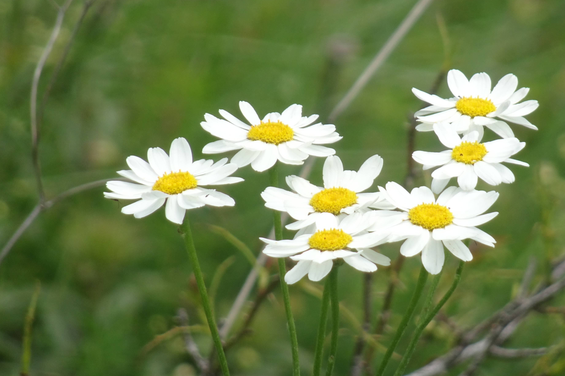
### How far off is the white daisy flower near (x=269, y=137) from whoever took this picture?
259 millimeters or so.

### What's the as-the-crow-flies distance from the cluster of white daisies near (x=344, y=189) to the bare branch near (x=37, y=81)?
Best guess: 124 millimeters.

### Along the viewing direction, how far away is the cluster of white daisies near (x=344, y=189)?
About 253 millimeters from the camera.

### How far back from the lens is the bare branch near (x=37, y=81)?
Its depth is about 327 millimeters.

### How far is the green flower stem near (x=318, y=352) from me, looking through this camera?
Maybe 242 millimeters.

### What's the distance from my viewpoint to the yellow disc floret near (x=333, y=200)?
Looks like 248 millimeters.

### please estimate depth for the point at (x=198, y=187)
Close to 254 millimeters.

